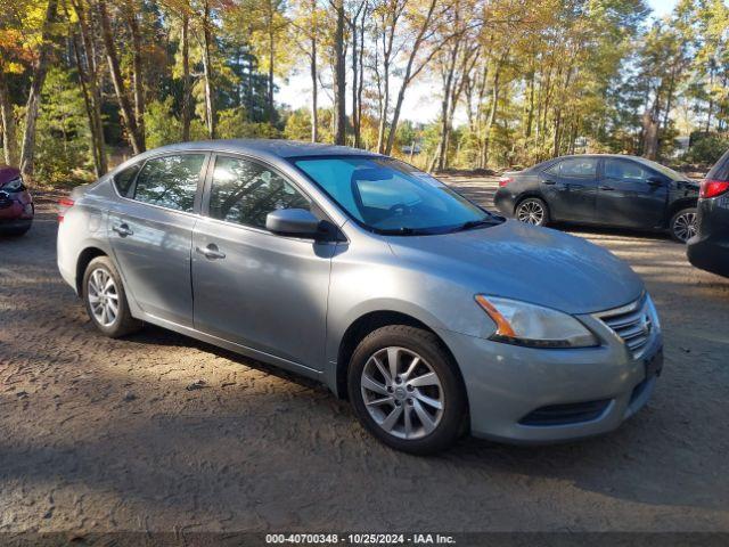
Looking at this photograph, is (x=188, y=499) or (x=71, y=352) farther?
(x=71, y=352)

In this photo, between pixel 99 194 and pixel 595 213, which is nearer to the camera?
pixel 99 194

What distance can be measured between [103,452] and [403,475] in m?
1.58

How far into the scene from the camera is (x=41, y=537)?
8.33ft

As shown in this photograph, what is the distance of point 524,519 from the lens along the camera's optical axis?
273 cm

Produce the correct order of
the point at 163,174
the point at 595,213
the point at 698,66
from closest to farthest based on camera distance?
the point at 163,174 → the point at 595,213 → the point at 698,66

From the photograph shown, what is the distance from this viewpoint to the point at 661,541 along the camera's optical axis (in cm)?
259

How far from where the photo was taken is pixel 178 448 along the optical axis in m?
3.26

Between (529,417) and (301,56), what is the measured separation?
113ft

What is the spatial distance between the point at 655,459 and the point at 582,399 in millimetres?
727

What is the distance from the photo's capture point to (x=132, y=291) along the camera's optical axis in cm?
455

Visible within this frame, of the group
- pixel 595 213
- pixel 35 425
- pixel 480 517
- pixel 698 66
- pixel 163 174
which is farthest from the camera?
pixel 698 66

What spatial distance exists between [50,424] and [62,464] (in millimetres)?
509

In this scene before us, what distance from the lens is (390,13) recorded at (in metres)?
23.5

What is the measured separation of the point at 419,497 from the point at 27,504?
179 centimetres

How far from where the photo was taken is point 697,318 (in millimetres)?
5828

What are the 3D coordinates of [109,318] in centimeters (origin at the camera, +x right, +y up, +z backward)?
(-204, -36, -486)

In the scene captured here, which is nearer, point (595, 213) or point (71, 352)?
point (71, 352)

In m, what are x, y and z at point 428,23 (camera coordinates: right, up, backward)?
(2.60, 10.09, -24.50)

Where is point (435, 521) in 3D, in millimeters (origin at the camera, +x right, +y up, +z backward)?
(316, -1099, -2691)

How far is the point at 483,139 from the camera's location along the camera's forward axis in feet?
137

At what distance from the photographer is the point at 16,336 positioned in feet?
16.2

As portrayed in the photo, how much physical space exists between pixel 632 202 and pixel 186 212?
8.26 m
